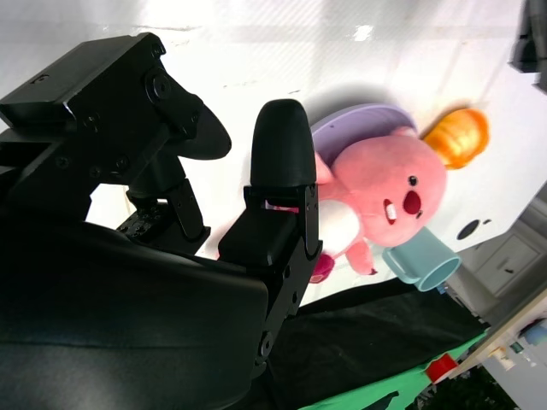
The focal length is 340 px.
The camera depth at the spot at pixel column 528, row 365 is 209.3 centimetres.
Comparing the spot at pixel column 14, row 38 with the plate at column 355, row 120, the nearer to the camera is the spot at pixel column 14, row 38.
Relative to the camera, the spot at pixel column 528, row 225 sits at a depth of 190.6 centimetres.
The distance from the doll at column 388, row 192 to the plate at column 355, row 120 is 8.5 centimetres.
The doll at column 388, row 192 appears at a camera distance of 31.1 centimetres.
